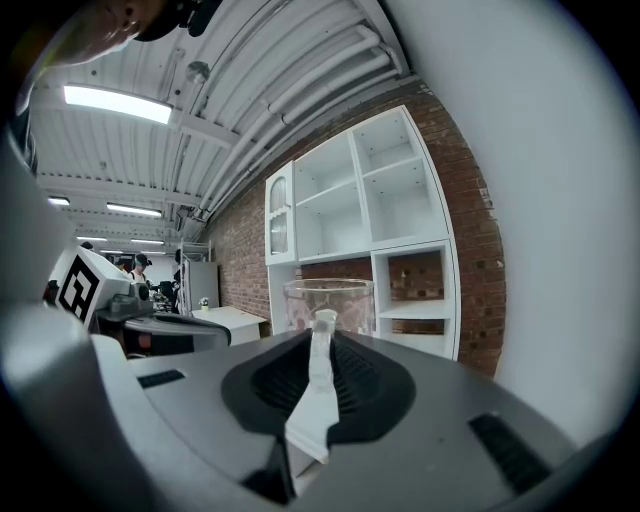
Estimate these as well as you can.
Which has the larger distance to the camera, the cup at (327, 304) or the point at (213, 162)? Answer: point at (213, 162)
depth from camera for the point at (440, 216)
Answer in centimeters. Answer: 43
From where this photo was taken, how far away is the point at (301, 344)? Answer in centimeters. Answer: 9
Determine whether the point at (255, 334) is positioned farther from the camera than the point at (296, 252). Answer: Yes
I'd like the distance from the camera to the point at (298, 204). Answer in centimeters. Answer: 85
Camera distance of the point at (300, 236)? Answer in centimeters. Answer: 87
